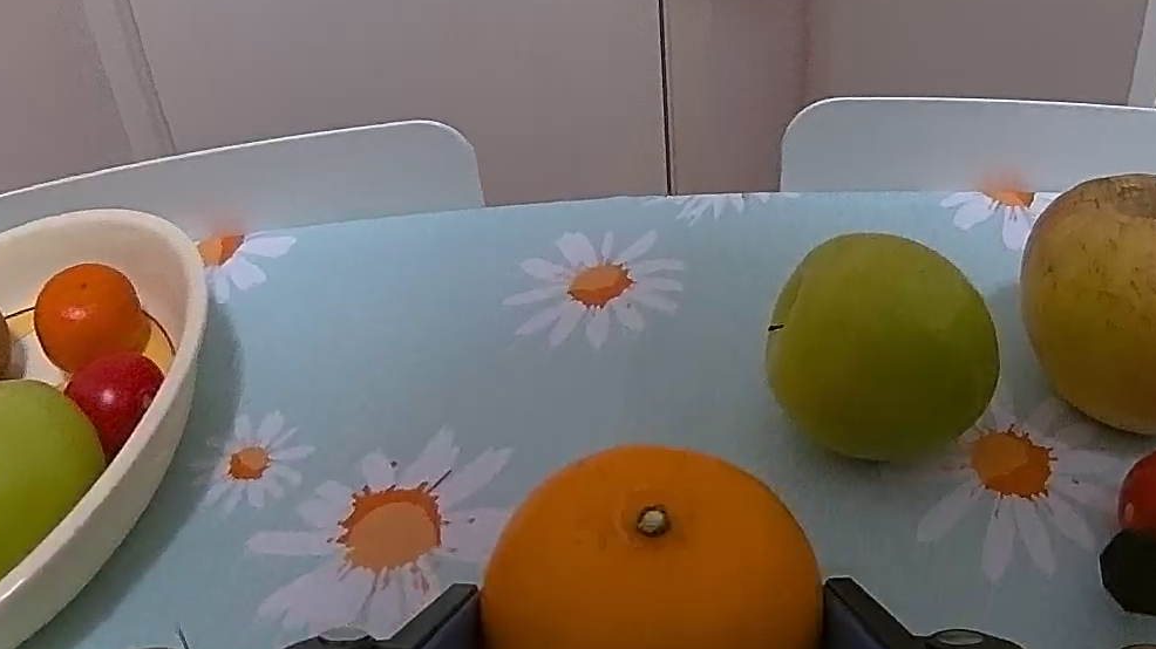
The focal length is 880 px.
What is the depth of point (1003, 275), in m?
0.265
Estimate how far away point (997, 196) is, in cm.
29.5
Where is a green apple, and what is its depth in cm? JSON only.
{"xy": [883, 339], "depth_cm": 18.4}
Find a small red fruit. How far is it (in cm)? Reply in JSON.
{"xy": [114, 387], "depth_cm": 20.2}
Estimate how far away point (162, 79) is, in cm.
109.0
